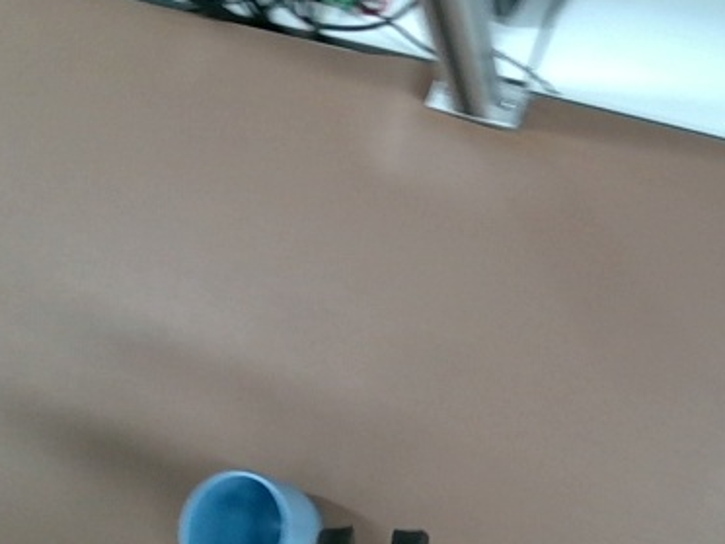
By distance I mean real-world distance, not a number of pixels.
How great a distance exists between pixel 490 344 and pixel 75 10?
56.2 cm

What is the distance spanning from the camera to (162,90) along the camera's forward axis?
2.486 feet

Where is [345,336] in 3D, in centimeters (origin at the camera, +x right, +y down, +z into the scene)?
(-1.3, 5.4, 63.5)

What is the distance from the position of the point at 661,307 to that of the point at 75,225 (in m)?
0.536

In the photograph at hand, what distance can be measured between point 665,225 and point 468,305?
171 mm

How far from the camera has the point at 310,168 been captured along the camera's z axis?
690mm

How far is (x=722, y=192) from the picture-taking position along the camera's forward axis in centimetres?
58.7

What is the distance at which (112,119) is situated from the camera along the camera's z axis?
764 mm

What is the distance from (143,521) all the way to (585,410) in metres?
0.373

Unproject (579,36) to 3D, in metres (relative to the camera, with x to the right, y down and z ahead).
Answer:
(0.193, -0.209, 0.660)

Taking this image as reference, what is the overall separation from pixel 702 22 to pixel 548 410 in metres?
0.360

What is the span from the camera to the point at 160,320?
684 mm

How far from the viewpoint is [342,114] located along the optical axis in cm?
69.8

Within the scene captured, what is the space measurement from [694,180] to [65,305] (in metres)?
0.565

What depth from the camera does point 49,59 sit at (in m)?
0.806

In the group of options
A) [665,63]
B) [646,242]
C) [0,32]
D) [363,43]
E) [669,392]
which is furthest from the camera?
[0,32]

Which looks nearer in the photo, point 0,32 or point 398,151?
point 398,151

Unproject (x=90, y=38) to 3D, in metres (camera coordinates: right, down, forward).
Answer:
(-0.277, -0.239, 0.801)

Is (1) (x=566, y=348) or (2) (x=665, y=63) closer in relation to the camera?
(1) (x=566, y=348)

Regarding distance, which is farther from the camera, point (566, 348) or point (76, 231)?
point (76, 231)

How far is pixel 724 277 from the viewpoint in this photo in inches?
22.36

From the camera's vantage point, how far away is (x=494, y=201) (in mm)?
636

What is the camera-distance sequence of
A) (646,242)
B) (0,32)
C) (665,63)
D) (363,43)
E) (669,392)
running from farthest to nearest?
(0,32) → (363,43) → (665,63) → (646,242) → (669,392)
